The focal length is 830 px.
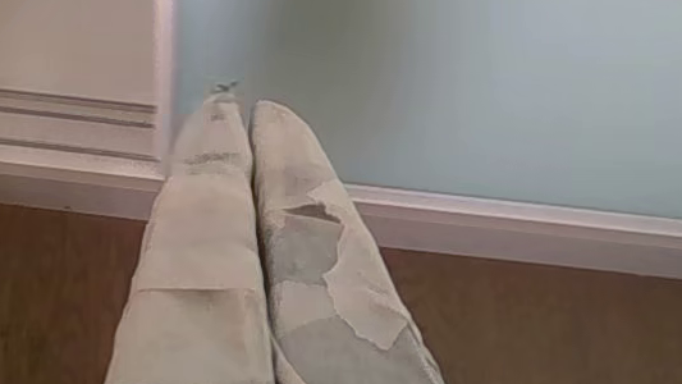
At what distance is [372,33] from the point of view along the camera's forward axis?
634 millimetres

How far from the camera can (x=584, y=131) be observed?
29.19 inches

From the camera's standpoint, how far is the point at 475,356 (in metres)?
0.84

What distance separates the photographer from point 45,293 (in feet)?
2.50

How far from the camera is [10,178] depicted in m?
0.77

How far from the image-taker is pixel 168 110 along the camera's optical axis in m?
0.68

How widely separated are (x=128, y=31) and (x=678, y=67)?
0.51m

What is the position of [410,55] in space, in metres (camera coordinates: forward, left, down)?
(0.654, -0.049, -0.105)

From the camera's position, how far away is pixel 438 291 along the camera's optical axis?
0.87 m

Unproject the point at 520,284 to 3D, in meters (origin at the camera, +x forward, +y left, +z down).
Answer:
(0.893, -0.174, 0.093)

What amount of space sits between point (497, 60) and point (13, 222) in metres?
0.48

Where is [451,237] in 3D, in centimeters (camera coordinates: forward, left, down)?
(86.1, -10.3, 4.4)

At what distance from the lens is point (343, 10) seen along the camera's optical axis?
0.61 metres

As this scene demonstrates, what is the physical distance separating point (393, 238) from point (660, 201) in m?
0.24

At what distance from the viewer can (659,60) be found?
67.5 cm
